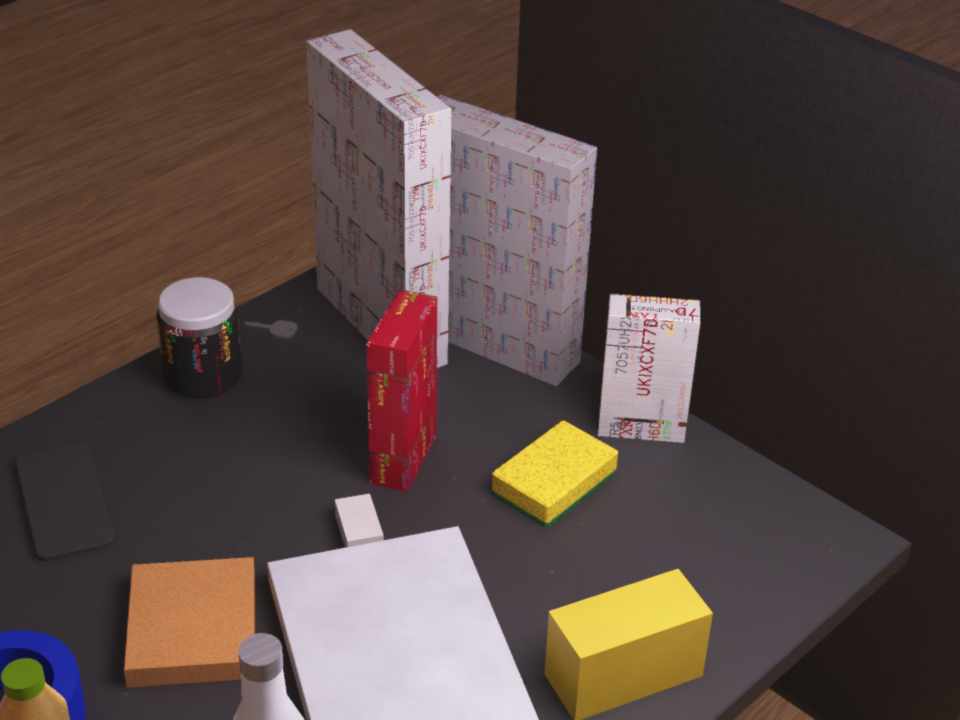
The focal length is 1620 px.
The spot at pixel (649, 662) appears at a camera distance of 1.37 m.
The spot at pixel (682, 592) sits 1.38 m from the camera.
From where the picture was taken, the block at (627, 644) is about 1.34 m away.
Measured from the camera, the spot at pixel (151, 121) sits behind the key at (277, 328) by 1.59 m.
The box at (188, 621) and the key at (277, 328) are 0.46 m apart.
